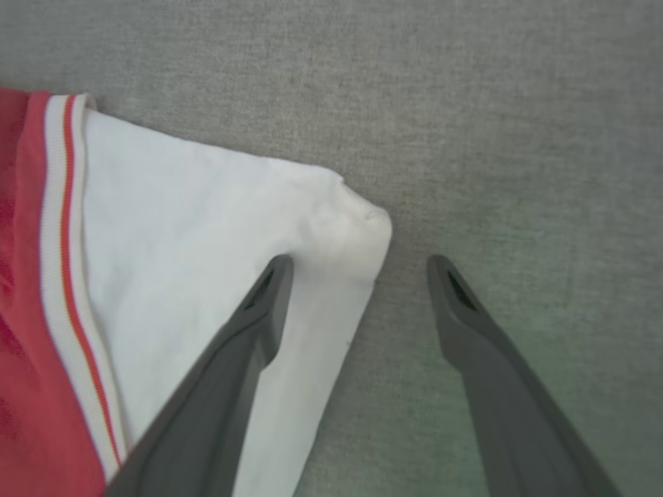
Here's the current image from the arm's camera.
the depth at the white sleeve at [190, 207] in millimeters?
~120 mm
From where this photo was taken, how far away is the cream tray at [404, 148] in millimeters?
Can't see any cream tray
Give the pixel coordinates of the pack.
Not in frame
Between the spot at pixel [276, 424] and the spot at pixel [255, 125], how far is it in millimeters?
~103 mm
